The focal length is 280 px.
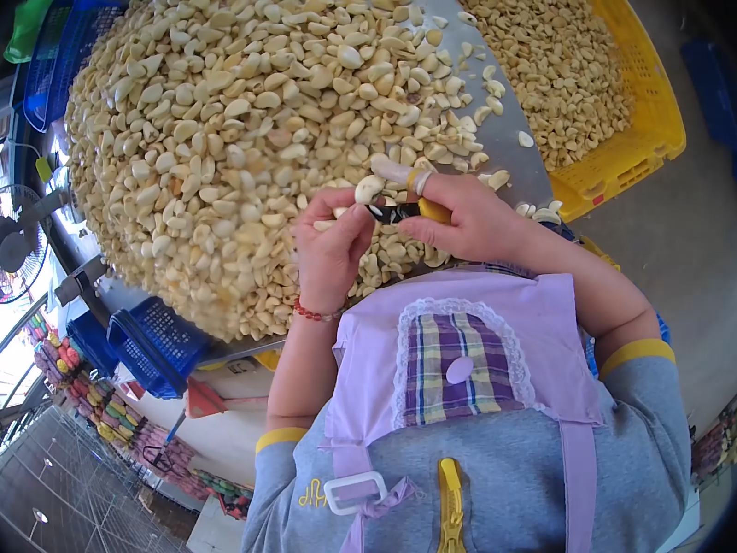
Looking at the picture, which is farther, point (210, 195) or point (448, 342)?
point (210, 195)

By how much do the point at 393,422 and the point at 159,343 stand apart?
553mm

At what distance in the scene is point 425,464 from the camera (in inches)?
6.13

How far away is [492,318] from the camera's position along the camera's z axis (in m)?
0.224

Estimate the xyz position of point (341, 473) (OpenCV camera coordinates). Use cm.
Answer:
(-1.7, 13.2, 15.6)

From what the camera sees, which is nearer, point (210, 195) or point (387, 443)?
point (387, 443)

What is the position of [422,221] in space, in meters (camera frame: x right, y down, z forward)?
(0.045, -0.045, 0.228)

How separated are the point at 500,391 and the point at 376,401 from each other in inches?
3.19

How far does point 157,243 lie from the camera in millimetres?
292

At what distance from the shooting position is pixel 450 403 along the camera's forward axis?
0.147m

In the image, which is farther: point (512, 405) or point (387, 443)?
point (387, 443)

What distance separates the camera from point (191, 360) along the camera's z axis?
1.720 ft

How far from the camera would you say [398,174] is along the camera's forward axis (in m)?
0.223

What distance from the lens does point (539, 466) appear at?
0.400 feet

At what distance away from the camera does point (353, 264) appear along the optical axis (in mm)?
297

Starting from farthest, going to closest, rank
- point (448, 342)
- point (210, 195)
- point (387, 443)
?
point (210, 195)
point (448, 342)
point (387, 443)

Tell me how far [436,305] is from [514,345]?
0.089 meters

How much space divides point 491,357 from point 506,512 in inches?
4.23

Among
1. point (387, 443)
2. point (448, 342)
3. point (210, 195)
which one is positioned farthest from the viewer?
point (210, 195)

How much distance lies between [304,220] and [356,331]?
0.117 metres

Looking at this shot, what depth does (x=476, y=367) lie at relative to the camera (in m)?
0.165

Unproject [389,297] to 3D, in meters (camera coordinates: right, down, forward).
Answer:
(0.020, 0.021, 0.280)

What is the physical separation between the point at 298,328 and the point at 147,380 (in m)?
0.699
